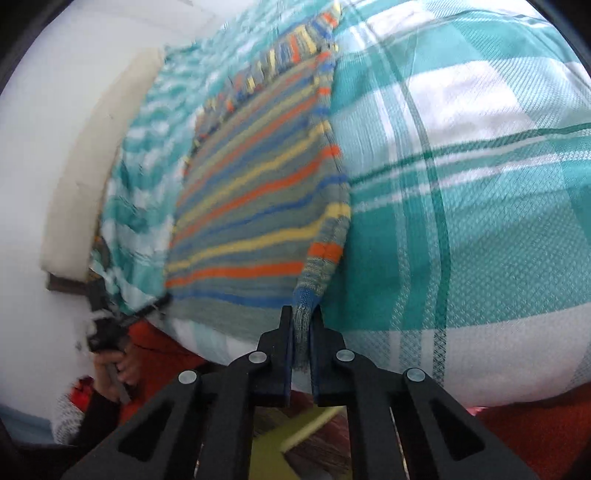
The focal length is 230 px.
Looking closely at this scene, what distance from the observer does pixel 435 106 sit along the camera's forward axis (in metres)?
0.104

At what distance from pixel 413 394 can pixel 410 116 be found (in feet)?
0.494

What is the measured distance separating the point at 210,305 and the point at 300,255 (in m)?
0.128

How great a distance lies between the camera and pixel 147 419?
4.3 centimetres

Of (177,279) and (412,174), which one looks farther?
(177,279)

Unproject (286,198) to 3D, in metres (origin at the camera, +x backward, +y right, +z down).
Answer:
(-0.173, -0.009, -0.043)

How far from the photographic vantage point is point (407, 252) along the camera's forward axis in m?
0.109

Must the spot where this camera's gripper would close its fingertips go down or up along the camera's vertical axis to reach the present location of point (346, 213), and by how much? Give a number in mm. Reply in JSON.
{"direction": "up", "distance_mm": 60}

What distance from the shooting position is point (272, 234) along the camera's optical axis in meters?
0.176

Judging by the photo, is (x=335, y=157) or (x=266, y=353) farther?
(x=335, y=157)

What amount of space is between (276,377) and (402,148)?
0.445 ft

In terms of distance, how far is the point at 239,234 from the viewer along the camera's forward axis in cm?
20.7

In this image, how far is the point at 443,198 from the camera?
0.096 metres

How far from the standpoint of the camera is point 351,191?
0.134 m

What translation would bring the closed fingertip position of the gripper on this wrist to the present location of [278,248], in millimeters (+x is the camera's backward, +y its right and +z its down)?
(-39, -16, -41)

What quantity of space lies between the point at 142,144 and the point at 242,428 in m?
1.020

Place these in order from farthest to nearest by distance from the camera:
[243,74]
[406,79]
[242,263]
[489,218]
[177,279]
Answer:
[243,74] → [177,279] → [242,263] → [406,79] → [489,218]

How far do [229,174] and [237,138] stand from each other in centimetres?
5.5

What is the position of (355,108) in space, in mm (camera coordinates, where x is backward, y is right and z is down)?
(-148, 45, -114)

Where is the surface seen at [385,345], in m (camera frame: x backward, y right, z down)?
(-0.104, 0.044, 0.047)

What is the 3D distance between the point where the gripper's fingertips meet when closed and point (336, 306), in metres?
0.022

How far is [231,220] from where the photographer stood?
221 mm

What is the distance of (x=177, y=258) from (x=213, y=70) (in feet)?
2.291

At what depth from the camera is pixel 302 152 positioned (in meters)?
0.168

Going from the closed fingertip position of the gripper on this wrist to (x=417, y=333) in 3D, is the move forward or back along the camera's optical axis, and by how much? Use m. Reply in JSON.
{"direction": "back", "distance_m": 0.037}

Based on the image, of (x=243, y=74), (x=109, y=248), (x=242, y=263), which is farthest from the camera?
(x=109, y=248)

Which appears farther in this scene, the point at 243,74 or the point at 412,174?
the point at 243,74
